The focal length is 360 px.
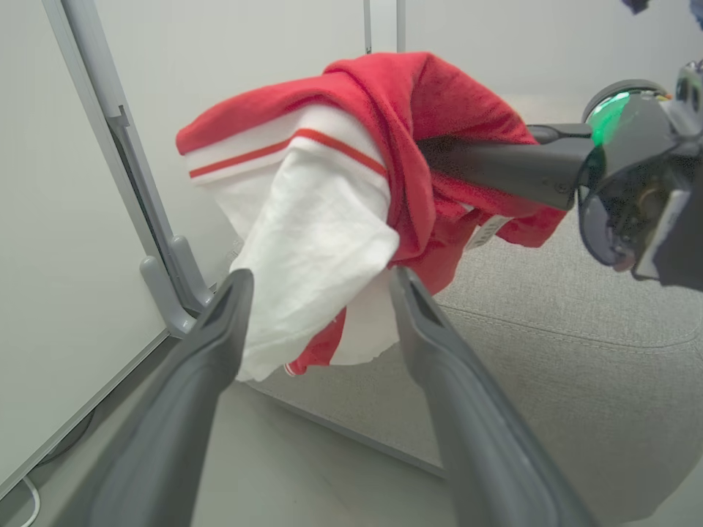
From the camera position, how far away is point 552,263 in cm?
34.9

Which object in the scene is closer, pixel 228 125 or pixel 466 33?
pixel 228 125

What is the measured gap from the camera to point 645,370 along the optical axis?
28.8 centimetres

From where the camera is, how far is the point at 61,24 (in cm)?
45.2

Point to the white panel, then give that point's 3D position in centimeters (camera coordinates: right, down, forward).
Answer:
(310, 242), at (-1.5, -0.8, 13.1)

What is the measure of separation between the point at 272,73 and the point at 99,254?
0.62 m

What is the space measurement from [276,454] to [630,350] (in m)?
0.51

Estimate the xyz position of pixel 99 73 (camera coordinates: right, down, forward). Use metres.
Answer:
(-0.391, -0.296, 0.514)

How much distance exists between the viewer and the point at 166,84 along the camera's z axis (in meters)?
0.62

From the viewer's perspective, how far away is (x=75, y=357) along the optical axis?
1.821ft

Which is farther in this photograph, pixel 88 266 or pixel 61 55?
pixel 88 266

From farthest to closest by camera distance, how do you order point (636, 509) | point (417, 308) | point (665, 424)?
point (636, 509), point (665, 424), point (417, 308)

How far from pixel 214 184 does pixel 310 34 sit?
1.09m

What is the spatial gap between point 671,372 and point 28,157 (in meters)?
0.75

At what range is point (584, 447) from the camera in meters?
0.32

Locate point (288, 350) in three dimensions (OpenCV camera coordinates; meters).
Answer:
(-0.025, 0.035, 0.141)

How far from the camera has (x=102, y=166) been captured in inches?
21.45

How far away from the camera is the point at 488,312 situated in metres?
0.33
